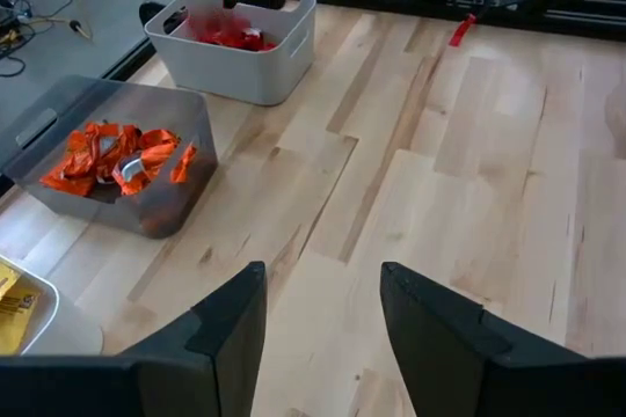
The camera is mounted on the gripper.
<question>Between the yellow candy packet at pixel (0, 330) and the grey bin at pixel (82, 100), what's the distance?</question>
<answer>around 26.3 cm</answer>
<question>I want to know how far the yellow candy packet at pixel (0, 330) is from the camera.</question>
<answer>around 32.2 cm</answer>
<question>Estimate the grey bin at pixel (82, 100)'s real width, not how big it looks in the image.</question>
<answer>around 21.2 cm</answer>
